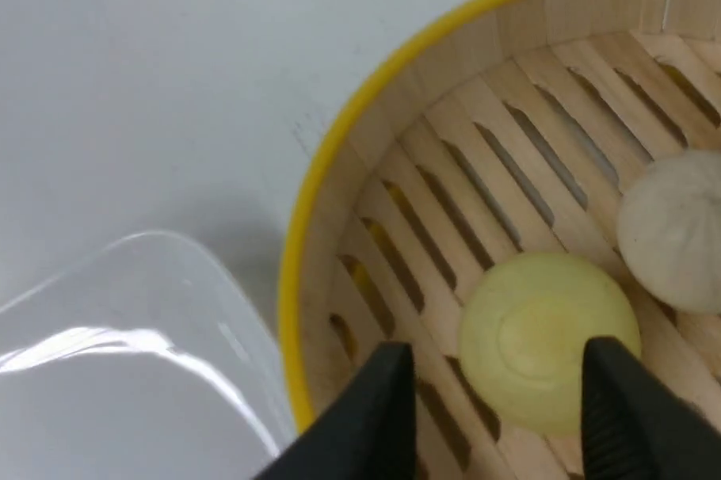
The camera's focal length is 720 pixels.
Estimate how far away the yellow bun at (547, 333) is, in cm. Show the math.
Real span: about 5.2 cm
Opposite edges: (490, 408), (598, 268)
Span in pixels = sqrt((598 - 490)^2 + (408 - 268)^2) = 177 px
Depth = focal length * real span / span in pixels = 720 * 5.2 / 177 = 21.2 cm
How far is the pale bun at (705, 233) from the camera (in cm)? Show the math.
Real span: about 4.9 cm
Opposite edges: (705, 150), (705, 314)
Span in pixels = 314 - 150 = 164 px
Depth = focal length * real span / span in pixels = 720 * 4.9 / 164 = 21.5 cm
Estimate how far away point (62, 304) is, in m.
0.276
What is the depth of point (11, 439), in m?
0.261
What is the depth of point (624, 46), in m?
0.263
